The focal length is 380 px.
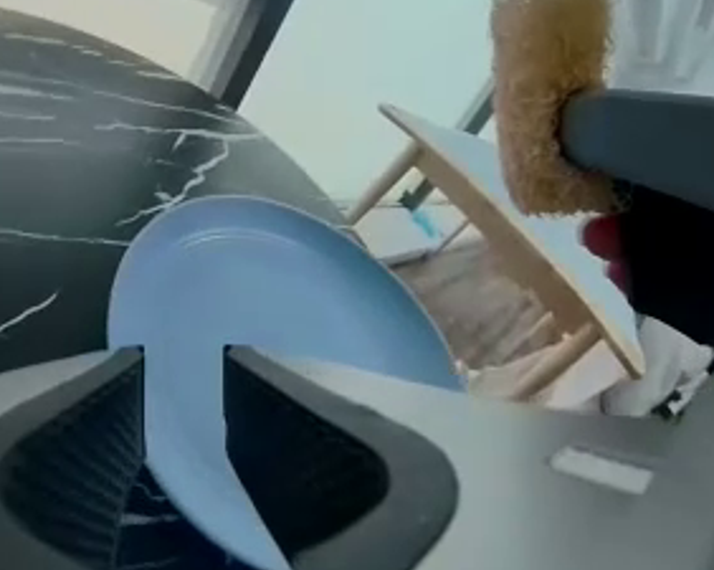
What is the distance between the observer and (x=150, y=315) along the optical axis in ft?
0.64

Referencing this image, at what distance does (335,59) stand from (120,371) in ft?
4.19

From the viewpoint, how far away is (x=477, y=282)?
2.74m

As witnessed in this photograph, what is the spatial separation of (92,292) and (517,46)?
0.770 ft

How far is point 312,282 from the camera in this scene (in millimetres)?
281

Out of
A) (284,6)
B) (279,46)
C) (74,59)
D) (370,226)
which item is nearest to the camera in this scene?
(74,59)

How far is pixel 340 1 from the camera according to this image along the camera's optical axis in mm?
941

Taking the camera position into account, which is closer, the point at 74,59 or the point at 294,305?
the point at 294,305

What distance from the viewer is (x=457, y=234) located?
2.80 m

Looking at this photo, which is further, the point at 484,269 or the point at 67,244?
the point at 484,269

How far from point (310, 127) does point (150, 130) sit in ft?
3.60

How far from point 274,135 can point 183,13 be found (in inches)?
23.22

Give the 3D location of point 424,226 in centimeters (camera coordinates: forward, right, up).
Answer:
(249.4, 41.7, 34.3)

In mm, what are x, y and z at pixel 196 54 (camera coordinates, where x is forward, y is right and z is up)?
(777, -366, 570)

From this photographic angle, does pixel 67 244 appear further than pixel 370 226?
No

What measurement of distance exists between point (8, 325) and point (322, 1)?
1110mm

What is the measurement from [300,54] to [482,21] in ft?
3.38

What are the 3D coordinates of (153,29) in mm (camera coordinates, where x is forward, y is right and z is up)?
(643, -422, 572)

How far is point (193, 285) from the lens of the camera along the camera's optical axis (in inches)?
9.04

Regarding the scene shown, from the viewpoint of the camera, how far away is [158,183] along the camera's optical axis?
276 mm

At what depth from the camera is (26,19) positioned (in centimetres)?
27.8

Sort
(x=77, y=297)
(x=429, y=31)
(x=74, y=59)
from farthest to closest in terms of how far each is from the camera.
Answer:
(x=429, y=31)
(x=74, y=59)
(x=77, y=297)

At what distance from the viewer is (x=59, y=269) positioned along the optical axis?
0.580 feet
